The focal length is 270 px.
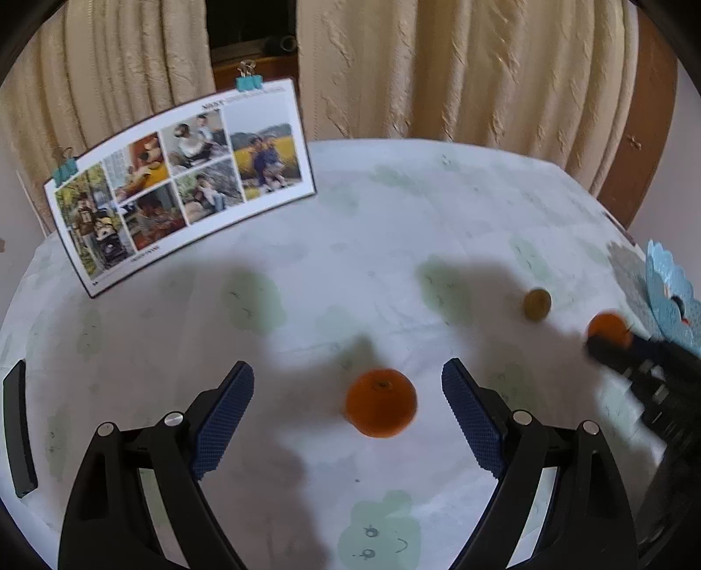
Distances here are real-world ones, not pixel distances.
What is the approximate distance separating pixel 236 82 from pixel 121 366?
0.28m

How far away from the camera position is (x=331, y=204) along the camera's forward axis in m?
0.29

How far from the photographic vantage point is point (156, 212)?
21.2cm

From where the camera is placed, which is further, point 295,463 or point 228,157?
point 228,157

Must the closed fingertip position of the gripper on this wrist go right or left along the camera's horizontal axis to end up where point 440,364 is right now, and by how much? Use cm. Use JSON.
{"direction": "right", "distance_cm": 6.3}

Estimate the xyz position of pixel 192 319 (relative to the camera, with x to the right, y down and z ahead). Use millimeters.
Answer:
(-125, 24, 191)

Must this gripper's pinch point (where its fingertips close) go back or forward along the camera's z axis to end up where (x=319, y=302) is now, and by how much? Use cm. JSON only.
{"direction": "forward", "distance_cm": 7.3}

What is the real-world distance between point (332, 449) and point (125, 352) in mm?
186

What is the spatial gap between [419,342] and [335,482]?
10.8cm

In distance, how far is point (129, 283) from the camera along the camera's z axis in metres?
0.21

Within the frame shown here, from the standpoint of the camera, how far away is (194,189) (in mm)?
226

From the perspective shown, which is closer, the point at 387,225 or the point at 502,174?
the point at 387,225

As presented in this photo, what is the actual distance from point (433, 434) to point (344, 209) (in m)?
0.23

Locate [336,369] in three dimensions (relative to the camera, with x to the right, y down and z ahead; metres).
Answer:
(-0.007, 0.052, 0.169)

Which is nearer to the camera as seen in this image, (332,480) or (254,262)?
(332,480)

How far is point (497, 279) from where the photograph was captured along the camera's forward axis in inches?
8.69

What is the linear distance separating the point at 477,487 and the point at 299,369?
13.8 cm

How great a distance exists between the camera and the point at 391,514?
10.9cm

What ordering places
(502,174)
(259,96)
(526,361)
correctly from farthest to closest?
(502,174), (259,96), (526,361)

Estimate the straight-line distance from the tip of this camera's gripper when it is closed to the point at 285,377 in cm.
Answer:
5.6

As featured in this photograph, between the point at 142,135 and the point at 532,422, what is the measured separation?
0.34 m

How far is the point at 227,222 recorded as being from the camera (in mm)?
261

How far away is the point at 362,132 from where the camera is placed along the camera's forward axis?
1.804 ft

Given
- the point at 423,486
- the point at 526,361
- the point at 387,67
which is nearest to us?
the point at 423,486

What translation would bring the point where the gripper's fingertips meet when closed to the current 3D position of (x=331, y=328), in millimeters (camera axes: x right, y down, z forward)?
(-11, -7, 58)

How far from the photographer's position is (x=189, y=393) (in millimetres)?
151

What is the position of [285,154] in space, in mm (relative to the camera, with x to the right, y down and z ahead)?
(-67, -146, 261)
